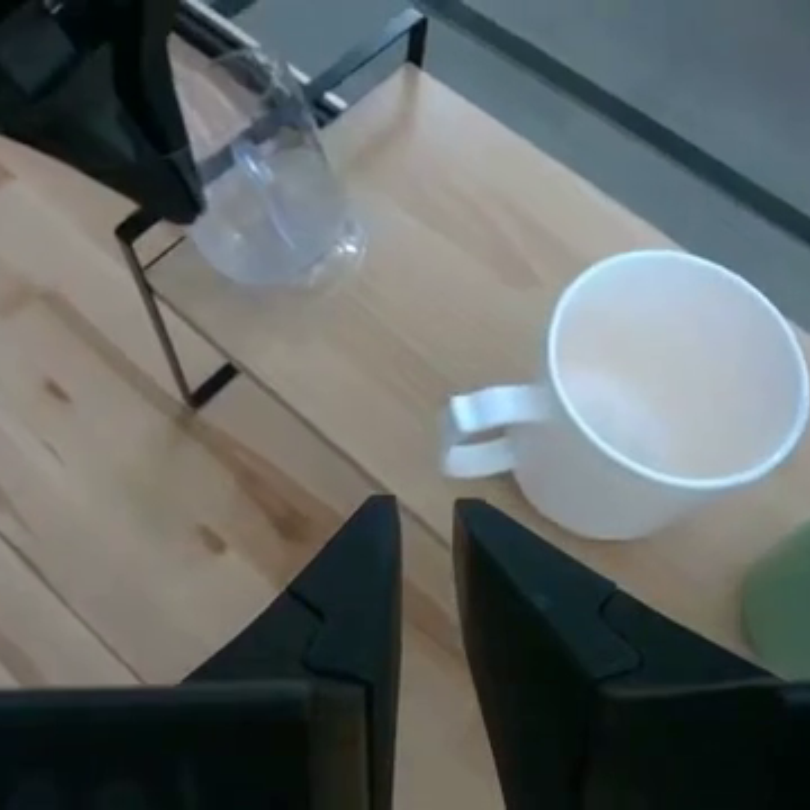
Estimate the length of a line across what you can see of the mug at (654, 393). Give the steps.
Physical span: about 11.0 cm
Opposite edges: (536, 507), (760, 292)
Span in pixels = sqrt((760 - 536)^2 + (507 - 292)^2) = 310 px
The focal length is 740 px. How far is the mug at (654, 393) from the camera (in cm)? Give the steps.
Distance = focal length * physical span / span in pixels = 740 * 11.0 / 310 = 26.3 cm
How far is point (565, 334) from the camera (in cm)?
25.3
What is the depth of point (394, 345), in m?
0.33
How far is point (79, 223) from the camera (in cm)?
53.5
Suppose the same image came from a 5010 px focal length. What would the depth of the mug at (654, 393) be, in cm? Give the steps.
Distance = focal length * physical span / span in pixels = 5010 * 11.0 / 310 = 177.8 cm
